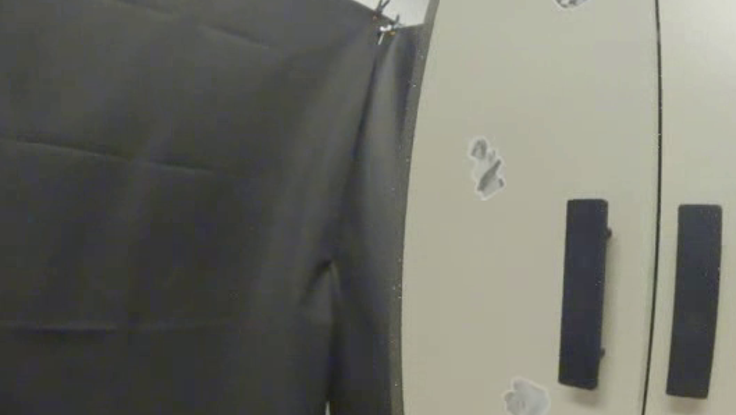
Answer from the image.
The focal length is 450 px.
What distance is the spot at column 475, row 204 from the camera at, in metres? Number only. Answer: 0.412
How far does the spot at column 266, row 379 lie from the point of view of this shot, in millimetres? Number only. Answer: 1109
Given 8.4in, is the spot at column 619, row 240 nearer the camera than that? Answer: nope
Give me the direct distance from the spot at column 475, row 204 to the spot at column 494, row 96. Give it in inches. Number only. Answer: 4.8
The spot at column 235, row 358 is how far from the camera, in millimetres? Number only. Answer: 1075
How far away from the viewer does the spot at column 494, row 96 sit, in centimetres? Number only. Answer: 41.3
